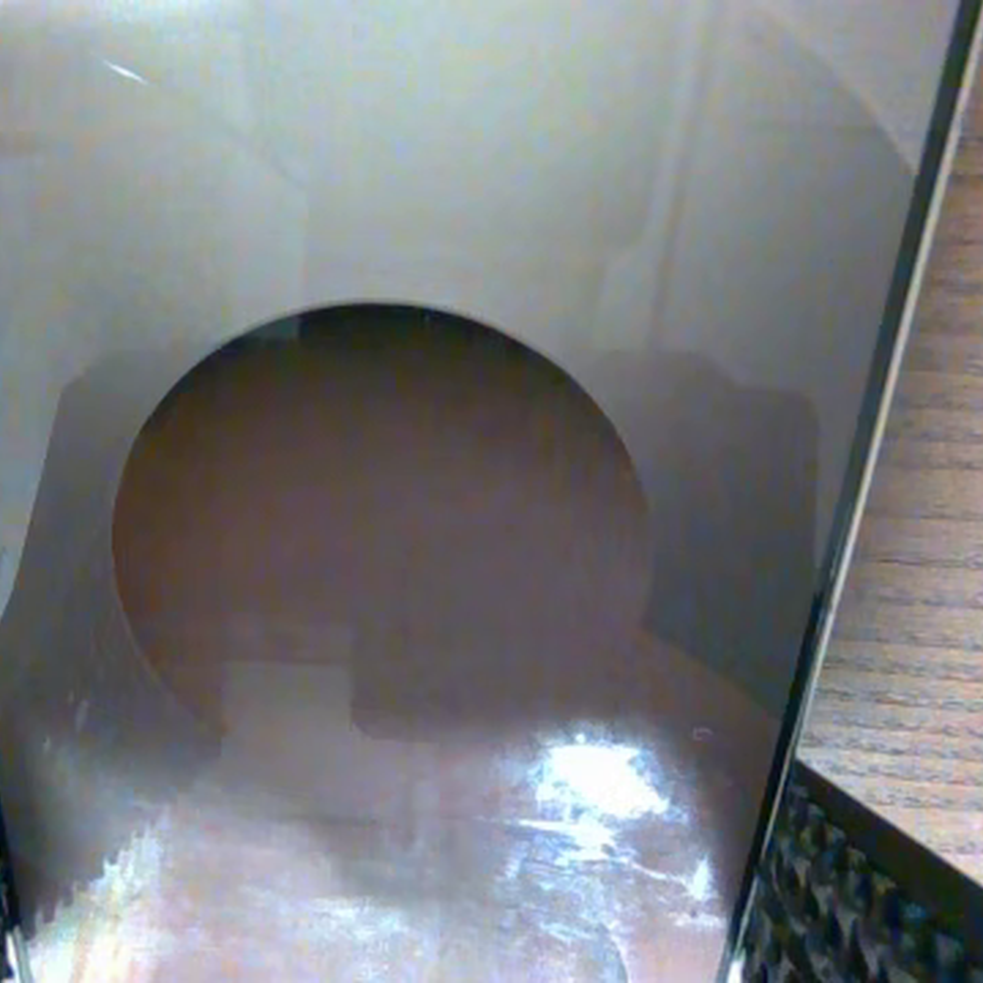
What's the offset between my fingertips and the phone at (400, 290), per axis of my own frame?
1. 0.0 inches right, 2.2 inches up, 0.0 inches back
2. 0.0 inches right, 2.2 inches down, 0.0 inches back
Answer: 1
